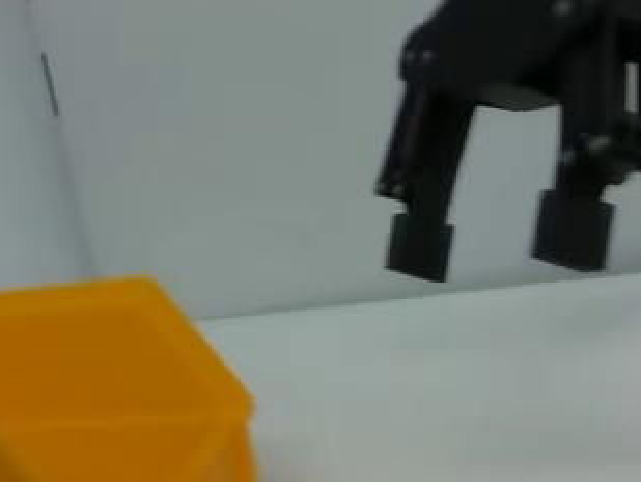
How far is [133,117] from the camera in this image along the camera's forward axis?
0.842 meters

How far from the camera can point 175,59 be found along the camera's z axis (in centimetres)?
82.4

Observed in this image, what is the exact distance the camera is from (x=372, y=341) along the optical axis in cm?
76.2

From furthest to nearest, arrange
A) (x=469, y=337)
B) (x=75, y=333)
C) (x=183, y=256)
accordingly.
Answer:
1. (x=183, y=256)
2. (x=469, y=337)
3. (x=75, y=333)

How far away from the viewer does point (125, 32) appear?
82.6 centimetres

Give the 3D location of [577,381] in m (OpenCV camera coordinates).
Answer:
(0.126, 0.069, 0.648)

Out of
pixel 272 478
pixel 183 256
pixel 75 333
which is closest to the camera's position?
pixel 75 333

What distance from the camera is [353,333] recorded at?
0.785 meters

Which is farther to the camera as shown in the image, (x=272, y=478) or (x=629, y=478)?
(x=272, y=478)

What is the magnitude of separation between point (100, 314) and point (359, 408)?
0.184m

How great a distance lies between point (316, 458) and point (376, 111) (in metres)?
0.269

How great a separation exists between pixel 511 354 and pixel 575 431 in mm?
111

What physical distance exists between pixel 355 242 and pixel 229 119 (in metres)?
0.115

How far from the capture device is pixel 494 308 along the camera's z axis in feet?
2.551

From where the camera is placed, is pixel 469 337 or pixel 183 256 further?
pixel 183 256

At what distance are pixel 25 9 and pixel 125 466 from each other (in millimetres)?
401

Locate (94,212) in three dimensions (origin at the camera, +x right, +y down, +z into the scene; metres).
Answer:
(-0.157, -0.020, 0.871)

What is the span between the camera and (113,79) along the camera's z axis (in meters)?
0.837

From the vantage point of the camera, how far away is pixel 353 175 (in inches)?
32.26

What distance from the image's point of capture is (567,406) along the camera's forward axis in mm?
622

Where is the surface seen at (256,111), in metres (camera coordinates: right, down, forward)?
(-0.042, -0.085, 0.822)

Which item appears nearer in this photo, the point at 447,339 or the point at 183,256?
the point at 447,339

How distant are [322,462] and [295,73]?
29.2 cm
